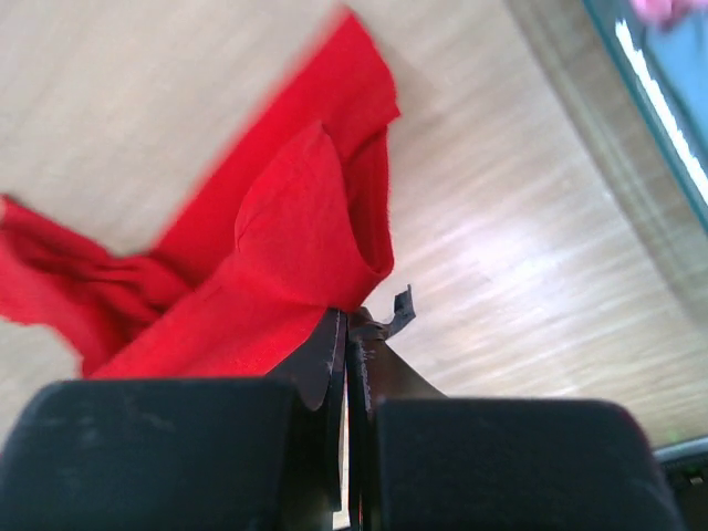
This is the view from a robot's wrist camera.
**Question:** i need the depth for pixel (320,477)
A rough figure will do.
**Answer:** 6 cm.

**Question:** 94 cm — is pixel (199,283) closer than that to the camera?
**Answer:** Yes.

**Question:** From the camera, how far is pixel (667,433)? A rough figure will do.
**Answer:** 32 cm.

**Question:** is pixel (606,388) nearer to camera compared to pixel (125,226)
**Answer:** Yes.

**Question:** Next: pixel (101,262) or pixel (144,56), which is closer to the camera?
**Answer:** Pixel (144,56).

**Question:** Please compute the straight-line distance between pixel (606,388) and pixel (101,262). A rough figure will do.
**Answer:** 47 cm.

